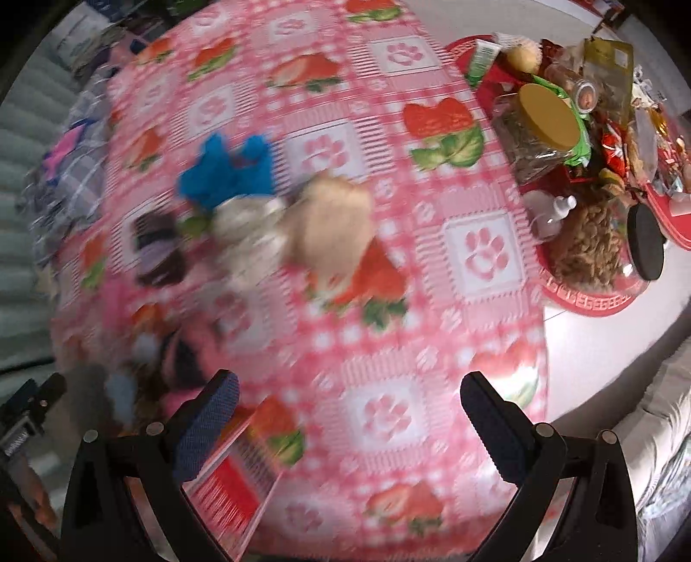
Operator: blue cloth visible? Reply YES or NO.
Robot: YES
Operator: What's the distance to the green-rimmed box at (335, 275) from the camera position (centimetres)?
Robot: I can't tell, because I don't see any green-rimmed box.
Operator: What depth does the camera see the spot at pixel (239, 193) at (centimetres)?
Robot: The depth is 20.7 centimetres.
